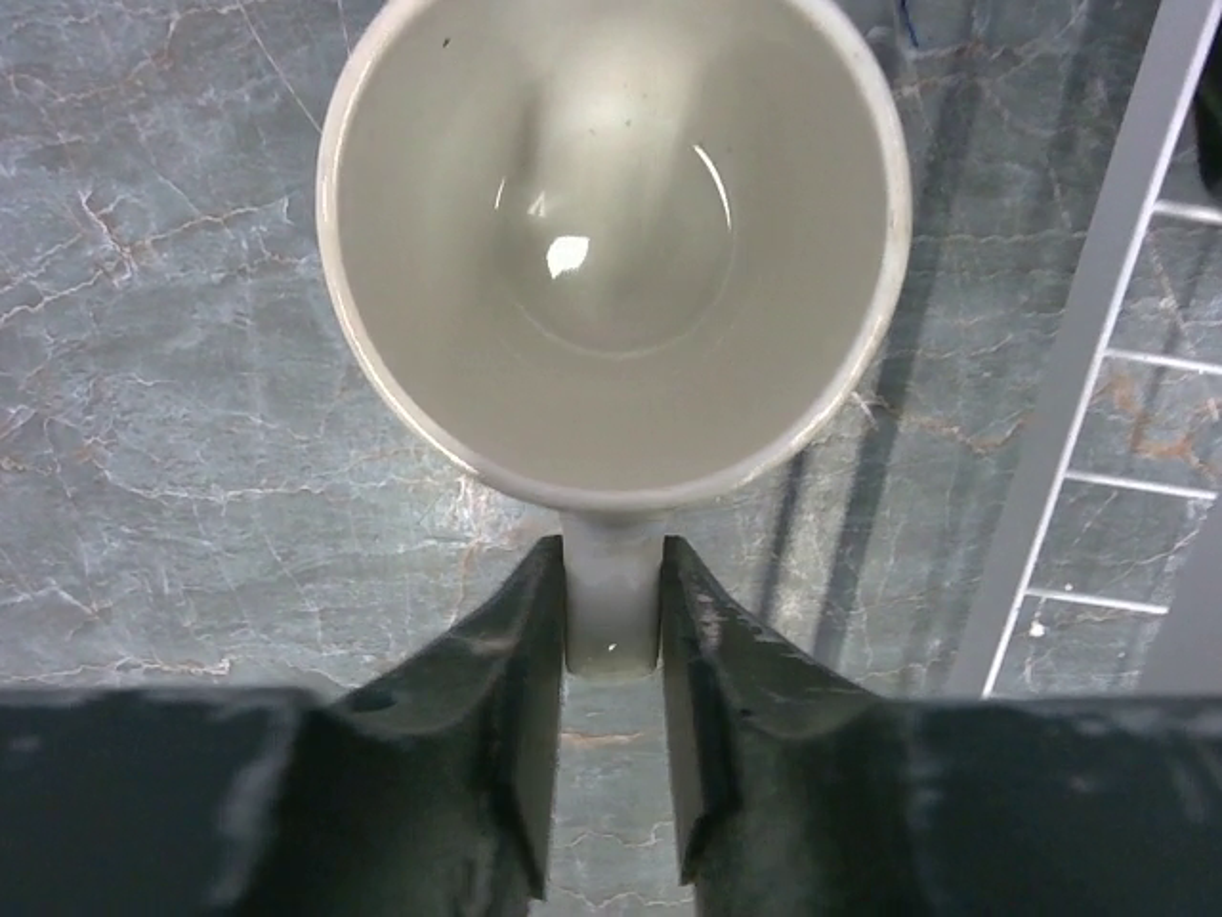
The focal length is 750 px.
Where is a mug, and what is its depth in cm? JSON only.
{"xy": [617, 220], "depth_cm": 15.2}
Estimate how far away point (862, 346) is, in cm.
10.1
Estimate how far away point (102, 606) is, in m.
0.212
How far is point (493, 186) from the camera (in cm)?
14.1
